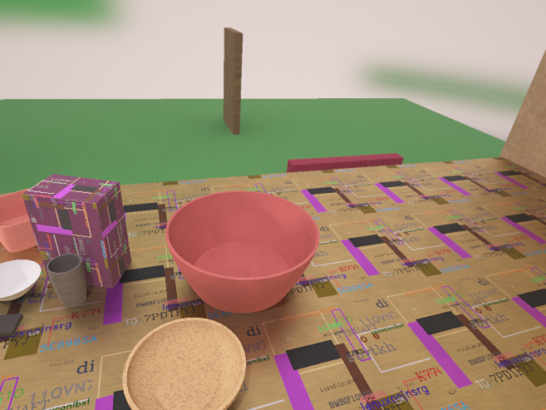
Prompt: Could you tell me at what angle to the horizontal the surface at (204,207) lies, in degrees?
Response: 75

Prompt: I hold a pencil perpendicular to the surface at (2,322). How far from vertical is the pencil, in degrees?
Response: 0

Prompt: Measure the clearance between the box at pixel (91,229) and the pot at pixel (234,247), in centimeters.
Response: 7.6

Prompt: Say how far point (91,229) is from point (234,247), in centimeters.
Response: 25.5

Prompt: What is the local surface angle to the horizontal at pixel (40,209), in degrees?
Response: 90

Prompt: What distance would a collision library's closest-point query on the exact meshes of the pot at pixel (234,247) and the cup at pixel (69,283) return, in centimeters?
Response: 12.4

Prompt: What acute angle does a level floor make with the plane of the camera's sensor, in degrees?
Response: 59

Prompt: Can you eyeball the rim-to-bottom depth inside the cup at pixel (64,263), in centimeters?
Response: 6.7

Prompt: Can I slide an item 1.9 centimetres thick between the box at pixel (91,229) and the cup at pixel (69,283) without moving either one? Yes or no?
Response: no

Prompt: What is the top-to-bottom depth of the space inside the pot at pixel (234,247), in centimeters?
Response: 9.4

